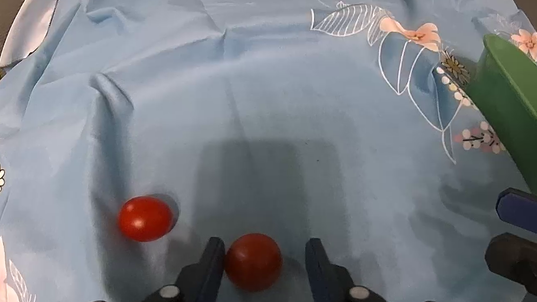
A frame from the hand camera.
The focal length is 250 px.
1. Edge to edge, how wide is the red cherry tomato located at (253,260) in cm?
2.7
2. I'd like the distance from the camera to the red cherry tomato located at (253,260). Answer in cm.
10.9
